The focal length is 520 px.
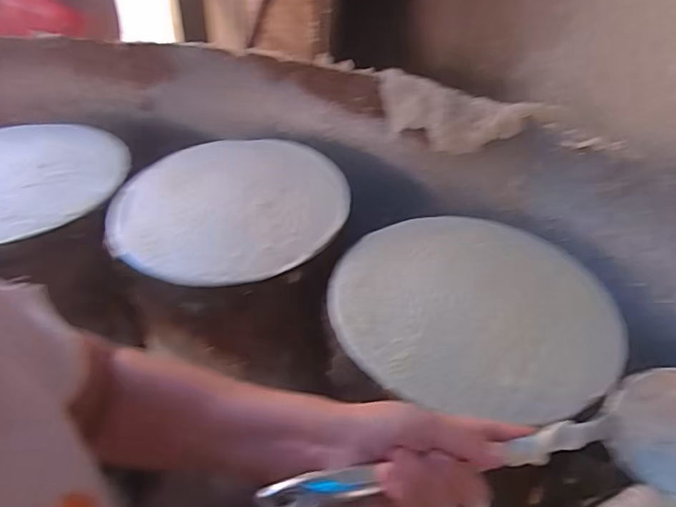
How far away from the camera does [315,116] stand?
1.05m

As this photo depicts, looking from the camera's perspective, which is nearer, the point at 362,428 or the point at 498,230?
the point at 362,428

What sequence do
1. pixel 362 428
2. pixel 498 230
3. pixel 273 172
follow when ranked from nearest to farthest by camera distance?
pixel 362 428, pixel 498 230, pixel 273 172

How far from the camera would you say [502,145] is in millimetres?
867

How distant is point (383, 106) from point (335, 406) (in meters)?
0.72

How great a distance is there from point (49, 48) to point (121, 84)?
0.551 feet

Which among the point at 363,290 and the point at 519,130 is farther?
the point at 519,130

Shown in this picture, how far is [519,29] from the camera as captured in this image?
108.0 cm

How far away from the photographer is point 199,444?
0.36 meters

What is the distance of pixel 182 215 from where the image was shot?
0.83 m

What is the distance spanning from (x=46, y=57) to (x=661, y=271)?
126.9cm

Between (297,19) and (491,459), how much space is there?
1.18 metres

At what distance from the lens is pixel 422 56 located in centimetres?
140.3

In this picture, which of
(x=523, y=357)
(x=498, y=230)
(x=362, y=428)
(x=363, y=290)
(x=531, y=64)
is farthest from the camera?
(x=531, y=64)

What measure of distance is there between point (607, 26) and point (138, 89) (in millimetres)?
945

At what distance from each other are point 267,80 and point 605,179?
64.6 centimetres

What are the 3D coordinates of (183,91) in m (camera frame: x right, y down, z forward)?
(-0.338, -0.354, 1.106)

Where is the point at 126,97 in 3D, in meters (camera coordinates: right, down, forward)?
(-0.477, -0.353, 1.138)

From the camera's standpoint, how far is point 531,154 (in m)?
0.85

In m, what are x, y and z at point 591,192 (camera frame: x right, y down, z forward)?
(0.401, -0.098, 0.825)

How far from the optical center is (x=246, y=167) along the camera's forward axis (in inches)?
36.21

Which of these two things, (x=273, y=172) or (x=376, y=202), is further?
(x=376, y=202)

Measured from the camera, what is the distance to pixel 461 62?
49.63 inches
